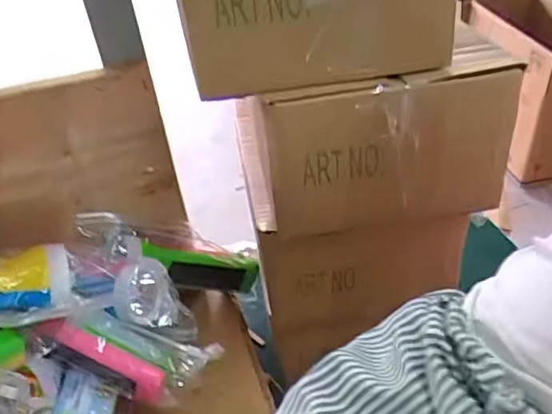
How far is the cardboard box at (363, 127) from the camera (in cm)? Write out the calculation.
Edges: (243, 169), (516, 116)
Real size ≈ 20.6 cm
Apparent size = √((516 - 243)² + (169 - 116)²) = 278 px
Focal length ≈ 550 px
Depth = focal length · real size / apparent size = 550 · 20.6 / 278 = 40.8 cm
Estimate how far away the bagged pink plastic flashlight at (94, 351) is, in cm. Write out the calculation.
Edges: (36, 325), (164, 394)
Real size ≈ 12.4 cm
Apparent size = √((164 - 36)² + (394 - 325)²) = 145 px
Depth = focal length · real size / apparent size = 550 · 12.4 / 145 = 47.0 cm
